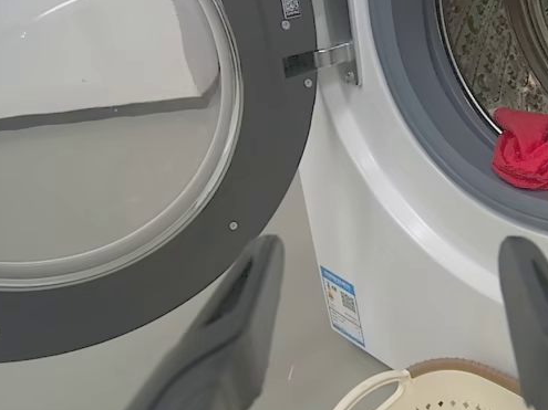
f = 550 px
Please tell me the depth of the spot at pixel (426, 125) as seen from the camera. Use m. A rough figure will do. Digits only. 0.48
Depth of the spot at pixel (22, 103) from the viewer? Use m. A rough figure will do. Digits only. 0.42
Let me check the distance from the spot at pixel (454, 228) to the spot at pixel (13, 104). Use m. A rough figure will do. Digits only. 0.37
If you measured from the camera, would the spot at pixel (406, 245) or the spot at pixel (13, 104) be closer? spot at pixel (13, 104)
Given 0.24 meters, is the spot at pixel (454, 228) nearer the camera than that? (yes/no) no
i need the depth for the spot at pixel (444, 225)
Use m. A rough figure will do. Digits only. 0.51
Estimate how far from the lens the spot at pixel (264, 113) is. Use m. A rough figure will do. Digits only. 0.50
